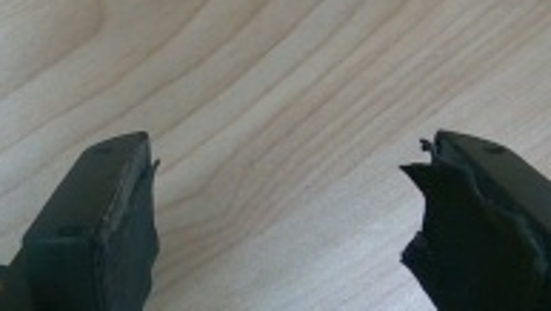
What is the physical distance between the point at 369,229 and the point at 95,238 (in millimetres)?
116

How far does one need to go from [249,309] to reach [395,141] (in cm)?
6.7

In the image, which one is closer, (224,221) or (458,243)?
(458,243)

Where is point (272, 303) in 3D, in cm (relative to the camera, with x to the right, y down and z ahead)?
(-0.1, 4.1, 16.8)

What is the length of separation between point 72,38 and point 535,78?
0.476 ft

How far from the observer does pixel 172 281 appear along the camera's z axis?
0.536 feet

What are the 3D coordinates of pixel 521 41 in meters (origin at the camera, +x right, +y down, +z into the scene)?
(0.080, -0.037, 0.209)

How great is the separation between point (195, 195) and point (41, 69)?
0.05 meters

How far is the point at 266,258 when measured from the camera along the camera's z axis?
0.561ft

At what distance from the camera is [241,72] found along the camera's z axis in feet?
0.60

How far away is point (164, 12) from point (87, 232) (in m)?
0.12

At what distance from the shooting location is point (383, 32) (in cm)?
19.7

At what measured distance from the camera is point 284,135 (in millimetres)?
181

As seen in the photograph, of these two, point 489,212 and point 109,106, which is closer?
point 489,212

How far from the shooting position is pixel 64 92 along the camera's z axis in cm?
16.9

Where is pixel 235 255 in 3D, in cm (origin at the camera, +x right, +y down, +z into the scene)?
(-1.1, 2.8, 16.9)

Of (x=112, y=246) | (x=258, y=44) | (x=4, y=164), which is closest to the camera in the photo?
(x=112, y=246)

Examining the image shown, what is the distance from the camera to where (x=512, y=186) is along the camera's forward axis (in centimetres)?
8.7

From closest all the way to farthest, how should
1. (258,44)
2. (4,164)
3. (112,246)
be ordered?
(112,246)
(4,164)
(258,44)

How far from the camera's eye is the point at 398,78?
0.19 metres

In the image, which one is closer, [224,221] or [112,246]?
[112,246]

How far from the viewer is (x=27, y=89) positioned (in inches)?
6.55

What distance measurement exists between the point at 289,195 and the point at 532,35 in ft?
0.33
